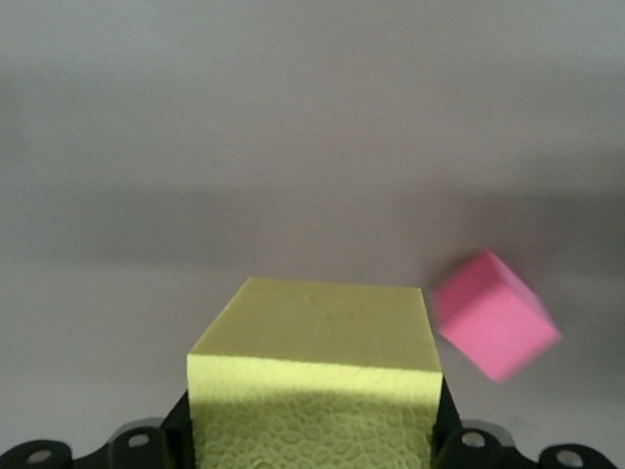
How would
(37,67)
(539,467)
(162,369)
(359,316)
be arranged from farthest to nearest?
(162,369) → (37,67) → (359,316) → (539,467)

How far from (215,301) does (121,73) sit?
0.637ft

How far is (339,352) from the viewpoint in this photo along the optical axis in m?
0.125

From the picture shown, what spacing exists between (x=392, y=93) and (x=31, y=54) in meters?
0.266

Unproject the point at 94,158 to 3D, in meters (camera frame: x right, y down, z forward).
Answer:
(-0.170, -0.060, 0.407)

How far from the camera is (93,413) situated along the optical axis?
0.503 metres

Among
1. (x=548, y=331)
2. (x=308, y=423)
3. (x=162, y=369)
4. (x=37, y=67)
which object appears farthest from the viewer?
(x=162, y=369)

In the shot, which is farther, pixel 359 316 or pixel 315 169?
pixel 315 169

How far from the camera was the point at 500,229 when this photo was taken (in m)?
0.385

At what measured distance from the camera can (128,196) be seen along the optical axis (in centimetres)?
41.5

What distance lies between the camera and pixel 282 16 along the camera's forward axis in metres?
0.349

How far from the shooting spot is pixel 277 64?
1.186 ft

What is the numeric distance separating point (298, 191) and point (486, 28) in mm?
180

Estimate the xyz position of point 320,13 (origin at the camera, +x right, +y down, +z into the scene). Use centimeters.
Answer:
(0.6, -15.3, 34.5)

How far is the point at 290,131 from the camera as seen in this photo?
37.8 centimetres

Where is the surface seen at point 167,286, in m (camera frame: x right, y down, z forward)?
(-0.122, 0.044, 0.441)

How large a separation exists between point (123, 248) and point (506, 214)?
0.312 meters

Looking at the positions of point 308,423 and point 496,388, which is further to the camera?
point 496,388

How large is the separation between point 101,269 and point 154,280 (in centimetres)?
4.6

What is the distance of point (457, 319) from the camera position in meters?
0.356

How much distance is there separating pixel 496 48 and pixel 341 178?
5.69 inches

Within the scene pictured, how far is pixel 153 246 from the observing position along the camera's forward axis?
428 millimetres

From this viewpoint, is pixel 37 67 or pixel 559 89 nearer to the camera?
pixel 559 89
